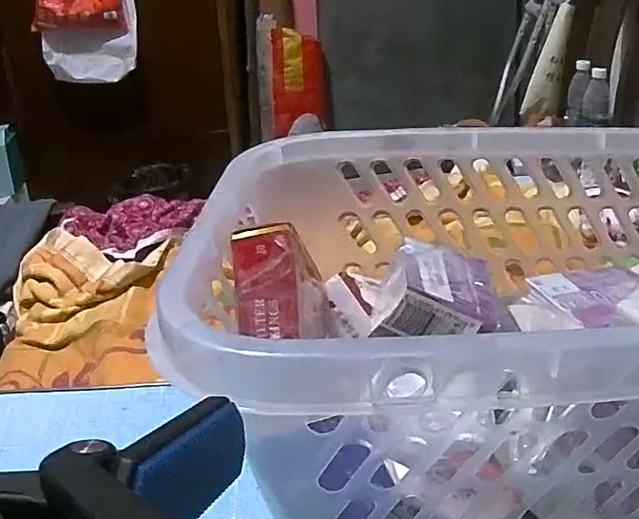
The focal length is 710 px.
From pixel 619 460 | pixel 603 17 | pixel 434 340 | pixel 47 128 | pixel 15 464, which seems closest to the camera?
pixel 434 340

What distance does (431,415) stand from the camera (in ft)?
0.64

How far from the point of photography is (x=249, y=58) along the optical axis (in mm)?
2442

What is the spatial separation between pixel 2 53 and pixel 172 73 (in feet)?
2.08

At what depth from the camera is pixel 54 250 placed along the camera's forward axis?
3.878 ft

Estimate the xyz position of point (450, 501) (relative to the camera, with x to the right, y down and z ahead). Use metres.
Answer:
(0.039, 0.077, 0.215)

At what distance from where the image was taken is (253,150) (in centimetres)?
33.5

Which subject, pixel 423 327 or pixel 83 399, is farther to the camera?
pixel 83 399

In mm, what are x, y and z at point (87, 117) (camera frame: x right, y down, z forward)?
(-809, -469, 2306)

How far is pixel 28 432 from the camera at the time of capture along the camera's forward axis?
1.168ft

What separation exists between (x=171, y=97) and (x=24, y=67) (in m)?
0.55

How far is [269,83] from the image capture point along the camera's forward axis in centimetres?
243.5

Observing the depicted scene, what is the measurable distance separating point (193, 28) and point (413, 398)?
7.262 feet

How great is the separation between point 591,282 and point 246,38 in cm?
233.9

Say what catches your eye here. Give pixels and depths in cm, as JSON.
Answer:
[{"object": "basket", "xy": [567, 338], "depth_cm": 17.1}, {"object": "light blue table", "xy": [24, 414], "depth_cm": 36.9}]

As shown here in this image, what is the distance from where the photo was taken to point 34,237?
1286 millimetres

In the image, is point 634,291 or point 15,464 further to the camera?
point 15,464

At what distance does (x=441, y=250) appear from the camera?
32.0 cm
